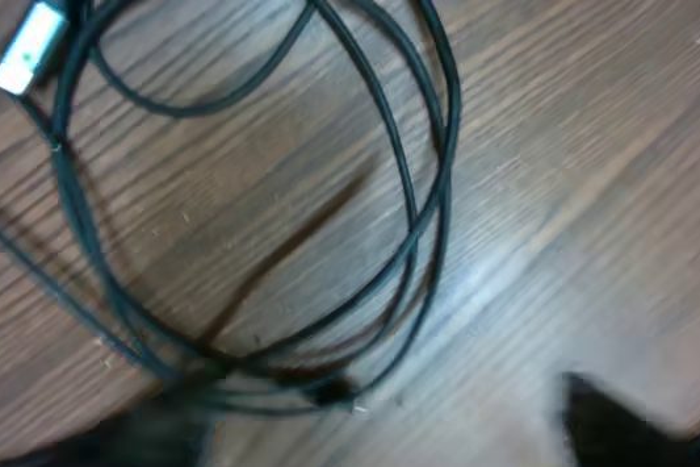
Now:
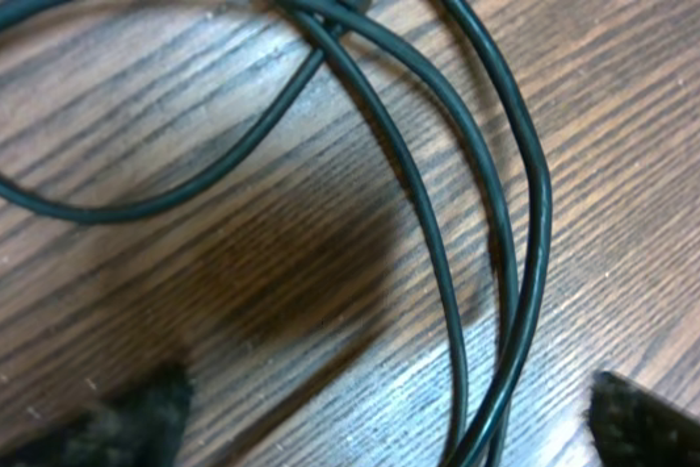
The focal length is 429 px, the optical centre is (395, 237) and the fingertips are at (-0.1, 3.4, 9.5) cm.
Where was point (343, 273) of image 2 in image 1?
[334, 150]
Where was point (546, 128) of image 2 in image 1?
[472, 51]
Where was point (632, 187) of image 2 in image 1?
[537, 94]
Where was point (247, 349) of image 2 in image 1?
[275, 198]
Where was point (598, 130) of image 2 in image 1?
[510, 52]
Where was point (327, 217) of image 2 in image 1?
[323, 114]
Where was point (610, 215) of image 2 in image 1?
[520, 114]
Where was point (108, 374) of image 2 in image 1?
[195, 211]
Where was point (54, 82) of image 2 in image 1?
[154, 29]
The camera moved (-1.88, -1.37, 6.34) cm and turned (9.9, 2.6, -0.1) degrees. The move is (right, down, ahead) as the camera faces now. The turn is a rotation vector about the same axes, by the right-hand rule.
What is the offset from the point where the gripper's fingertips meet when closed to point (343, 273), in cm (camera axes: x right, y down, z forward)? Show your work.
In image 1: (334, 150)
Lens distortion: small
With the camera's turn undone = (334, 150) rotated by (-9.9, -2.6, 0.1) degrees = (315, 225)
Disparity in y = 225 - 273 = -48 px
Pixels from centre = 225 - 237 = -12 px
Depth = (focal length × move down - pixels from centre × move ahead) / disparity = (429 × (-1.37) - (-12) × 6.34) / (-48) = (-587.73 - (-76.08)) / (-48) = -511.65 / (-48) = 10.7 cm
Right of the camera = (x - centre x) × depth / focal length = (343 - 395) × 10.7 / 429 = -1.3 cm
Down from the camera = (y - centre y) × depth / focal length = (273 - 237) × 10.7 / 429 = 0.9 cm
Offset = (right, down, depth) - fingertips = (-1.3, 0.9, 10.7) - (-0.1, 3.4, 9.5) = (-1.2, -2.5, 1.2) cm
Between the fingers? no
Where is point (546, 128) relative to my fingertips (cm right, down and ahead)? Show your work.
In image 1: (472, 51)
Lens distortion: small
With the camera's turn undone = (472, 51) rotated by (-9.9, -2.6, 0.1) degrees = (449, 135)
Disparity in x = 449 - 546 = -97 px
Pixels from centre = 449 - 395 = 54 px
Depth = (focal length × move right - pixels from centre × move ahead) / disparity = (429 × (-1.88) - 54 × 6.34) / (-97) = (-806.52 - 342.36) / (-97) = -1148.88 / (-97) = 11.8 cm
Right of the camera = (x - centre x) × depth / focal length = (546 - 395) × 11.8 / 429 = 4.2 cm
Down from the camera = (y - centre y) × depth / focal length = (128 - 237) × 11.8 / 429 = -3.0 cm
Offset = (right, down, depth) - fingertips = (4.2, -3.0, 11.8) - (-0.1, 3.4, 9.5) = (4.3, -6.4, 2.3) cm
Between the fingers? no
